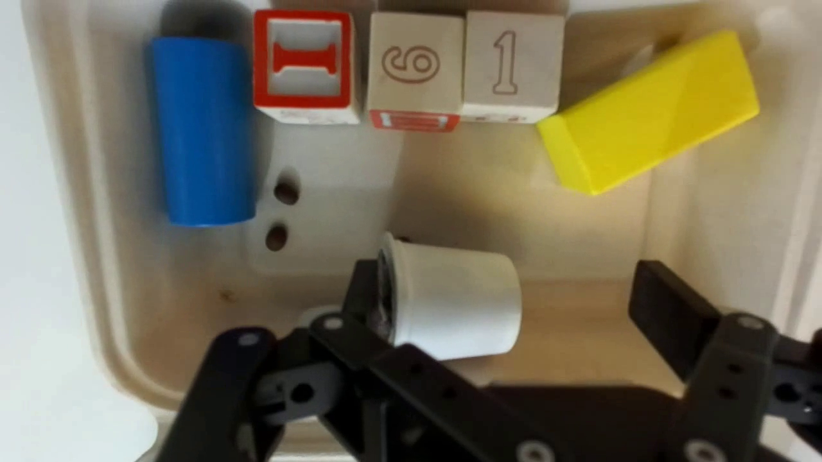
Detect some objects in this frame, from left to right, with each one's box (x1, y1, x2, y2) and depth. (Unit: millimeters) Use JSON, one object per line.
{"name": "blue cylinder", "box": [150, 37, 255, 227], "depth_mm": 152}
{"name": "wooden letter block", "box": [253, 10, 360, 124], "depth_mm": 146}
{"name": "wooden letter block", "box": [367, 12, 464, 132], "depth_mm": 146}
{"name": "white cup", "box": [380, 234, 522, 360], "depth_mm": 145}
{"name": "wooden letter block", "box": [462, 11, 564, 123], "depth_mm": 146}
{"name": "yellow block", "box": [537, 31, 759, 194], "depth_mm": 149}

